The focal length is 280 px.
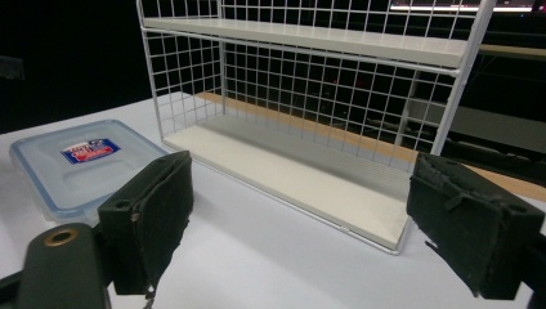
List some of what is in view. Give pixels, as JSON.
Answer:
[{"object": "rack", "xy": [322, 116]}, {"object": "container", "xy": [80, 160]}]

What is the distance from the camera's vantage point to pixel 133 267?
66 mm

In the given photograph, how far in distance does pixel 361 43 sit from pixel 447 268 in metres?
0.236

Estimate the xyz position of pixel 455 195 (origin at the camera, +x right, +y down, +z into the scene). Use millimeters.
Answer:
(45, 10, 68)

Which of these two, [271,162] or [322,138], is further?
[322,138]

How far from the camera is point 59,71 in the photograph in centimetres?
71.6

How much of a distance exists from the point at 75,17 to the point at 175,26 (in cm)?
54.7

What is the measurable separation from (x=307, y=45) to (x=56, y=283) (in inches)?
10.80

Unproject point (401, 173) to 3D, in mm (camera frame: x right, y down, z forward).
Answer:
(189, 28, 410)

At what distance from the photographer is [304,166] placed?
0.415 meters

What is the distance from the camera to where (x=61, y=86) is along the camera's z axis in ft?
2.368

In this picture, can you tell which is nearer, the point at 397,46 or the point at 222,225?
the point at 397,46

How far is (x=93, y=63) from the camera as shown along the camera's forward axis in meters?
0.768

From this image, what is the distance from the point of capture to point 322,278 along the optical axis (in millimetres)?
262

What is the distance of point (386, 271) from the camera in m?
0.272

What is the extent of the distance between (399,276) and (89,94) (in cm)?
85.8

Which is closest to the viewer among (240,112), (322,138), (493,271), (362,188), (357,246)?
(493,271)

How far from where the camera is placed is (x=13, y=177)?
1.251ft
